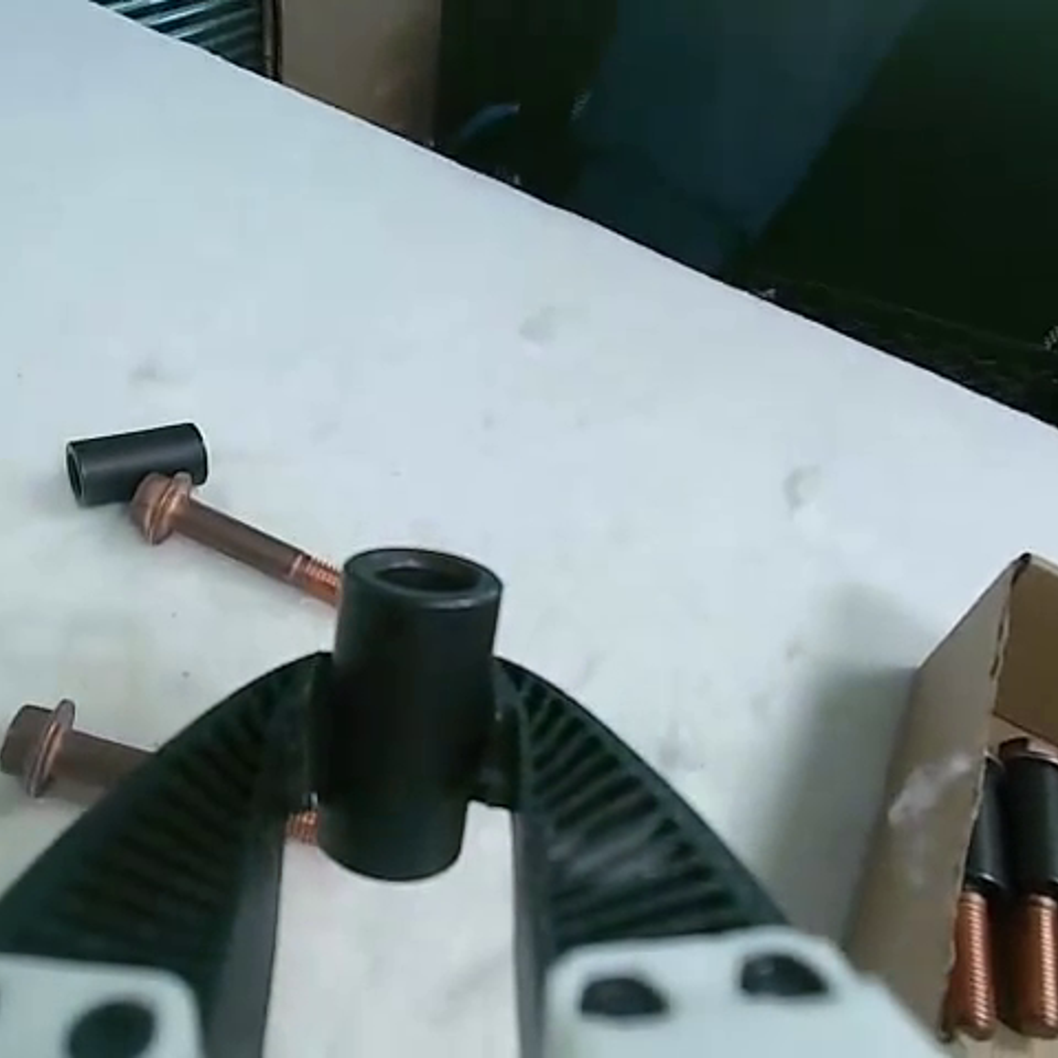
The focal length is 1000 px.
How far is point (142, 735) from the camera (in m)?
0.23
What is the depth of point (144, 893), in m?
0.09
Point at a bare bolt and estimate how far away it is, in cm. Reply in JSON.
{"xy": [47, 754], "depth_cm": 20.3}
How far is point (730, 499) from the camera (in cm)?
32.4
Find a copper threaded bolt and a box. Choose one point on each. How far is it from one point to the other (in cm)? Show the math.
Copper threaded bolt: at (164, 508), depth ≈ 25.6 cm
Box: at (1045, 655), depth ≈ 26.4 cm
Difference in the image plane ≈ 23.3 cm
Depth difference = 26.4 - 25.6 = 0.8 cm
Distance = sqrt(difference in the image plane^2 + depth difference^2) = sqrt(23.3^2 + 0.8^2) = 23.3 cm
